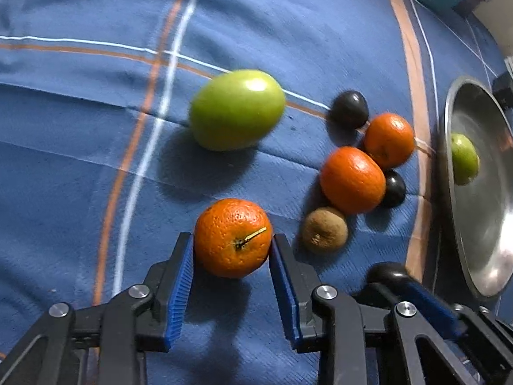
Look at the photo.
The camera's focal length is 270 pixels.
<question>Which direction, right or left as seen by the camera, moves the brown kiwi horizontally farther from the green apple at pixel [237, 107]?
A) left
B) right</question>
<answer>B)</answer>
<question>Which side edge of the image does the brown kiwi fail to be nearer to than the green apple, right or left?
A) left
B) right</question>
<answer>A)</answer>
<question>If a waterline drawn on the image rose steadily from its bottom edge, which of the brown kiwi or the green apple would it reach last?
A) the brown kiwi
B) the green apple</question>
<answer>B)</answer>
